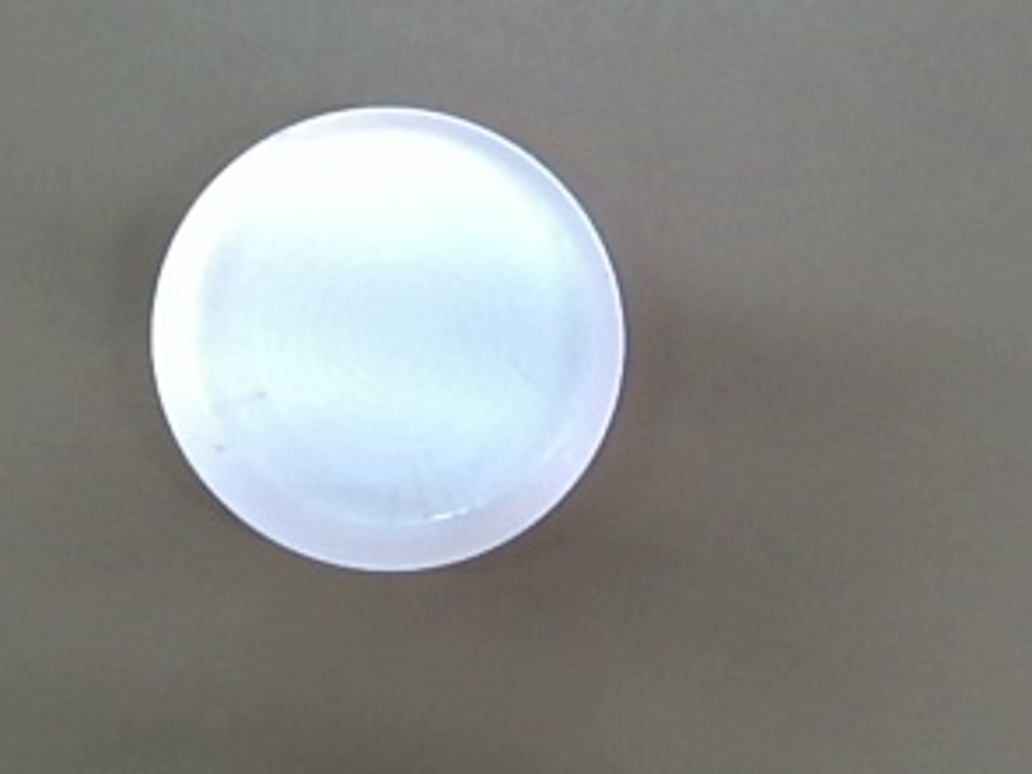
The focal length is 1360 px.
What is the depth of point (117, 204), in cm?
54.1
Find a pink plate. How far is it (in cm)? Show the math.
Location: (386, 341)
Opposite edges: (152, 341), (624, 341)
Span in the image = 624 − 152 = 472 px
Physical span ≈ 18.7 cm
Depth = focal length × physical span / span in the image = 1360 × 18.7 / 472 = 53.9 cm
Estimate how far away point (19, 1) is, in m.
0.525
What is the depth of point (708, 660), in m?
0.575
